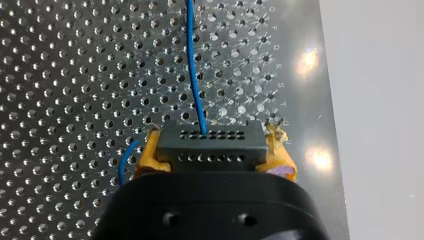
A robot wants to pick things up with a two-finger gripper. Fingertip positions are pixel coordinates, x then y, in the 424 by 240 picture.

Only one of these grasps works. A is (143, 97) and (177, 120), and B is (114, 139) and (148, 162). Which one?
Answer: B

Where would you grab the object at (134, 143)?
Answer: [[120, 144], [142, 158]]

